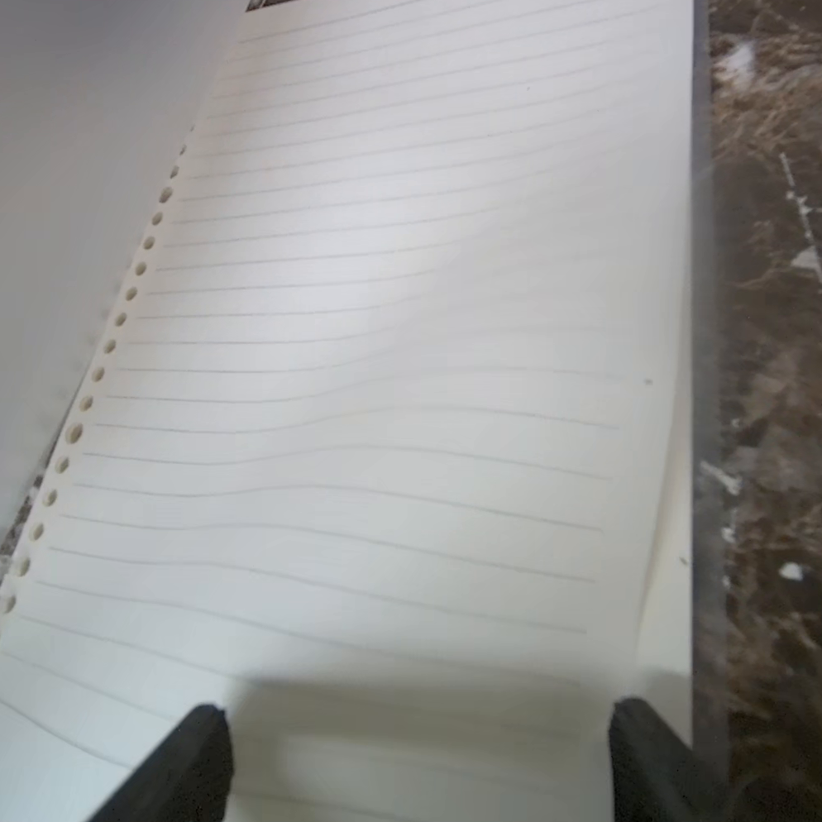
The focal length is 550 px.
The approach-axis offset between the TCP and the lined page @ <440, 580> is three centimetres.
